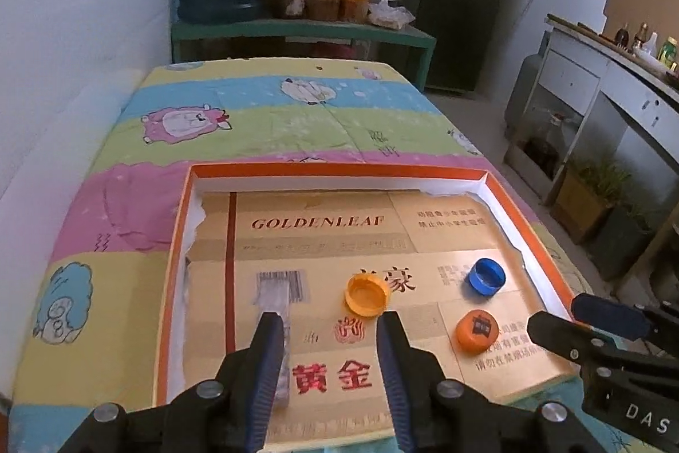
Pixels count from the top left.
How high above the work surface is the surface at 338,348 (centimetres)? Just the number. 0.0
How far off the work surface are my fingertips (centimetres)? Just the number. 8.7
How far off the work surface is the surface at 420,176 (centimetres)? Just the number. 2.2
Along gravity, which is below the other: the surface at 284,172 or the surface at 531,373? surface at 531,373
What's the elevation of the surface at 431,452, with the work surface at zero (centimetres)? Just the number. 12.8
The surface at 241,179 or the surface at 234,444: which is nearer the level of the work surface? surface at 241,179
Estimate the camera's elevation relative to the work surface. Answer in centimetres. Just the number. 20.2
